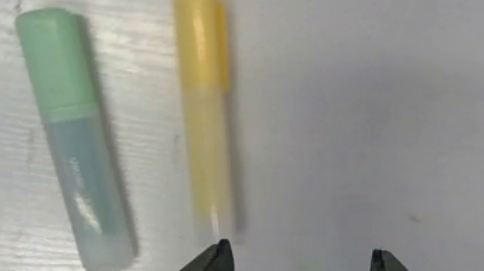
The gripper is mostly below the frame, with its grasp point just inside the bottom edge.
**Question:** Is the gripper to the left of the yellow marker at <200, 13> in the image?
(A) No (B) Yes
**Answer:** (A) No

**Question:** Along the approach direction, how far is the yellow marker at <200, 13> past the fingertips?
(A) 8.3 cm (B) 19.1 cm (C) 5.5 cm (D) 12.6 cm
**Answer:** (D) 12.6 cm

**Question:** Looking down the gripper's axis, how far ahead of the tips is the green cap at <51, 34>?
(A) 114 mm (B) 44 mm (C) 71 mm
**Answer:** (A) 114 mm

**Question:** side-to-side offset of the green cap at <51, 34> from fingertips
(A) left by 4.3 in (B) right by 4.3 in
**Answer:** (A) left by 4.3 in

